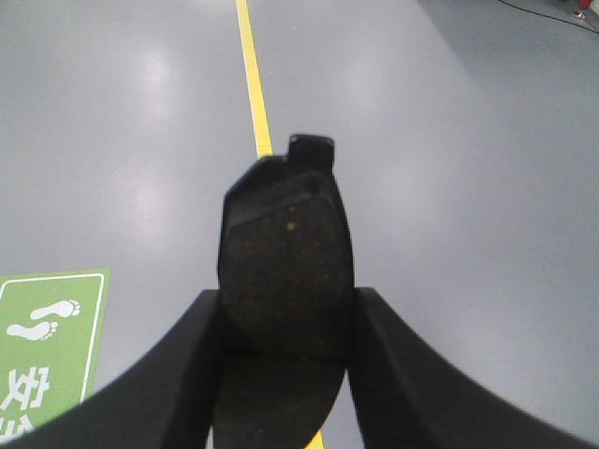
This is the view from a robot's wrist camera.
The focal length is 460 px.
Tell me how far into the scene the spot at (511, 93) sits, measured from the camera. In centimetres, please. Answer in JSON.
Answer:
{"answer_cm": 201.1}
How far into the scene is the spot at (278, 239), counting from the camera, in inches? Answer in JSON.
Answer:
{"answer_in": 4.7}
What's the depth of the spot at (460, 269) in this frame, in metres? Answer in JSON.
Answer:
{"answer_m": 1.340}
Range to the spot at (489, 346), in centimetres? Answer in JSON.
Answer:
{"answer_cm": 117.7}
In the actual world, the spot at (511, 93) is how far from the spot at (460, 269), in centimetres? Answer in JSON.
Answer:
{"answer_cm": 105.7}
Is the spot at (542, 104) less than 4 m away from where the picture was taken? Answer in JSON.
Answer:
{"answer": true}
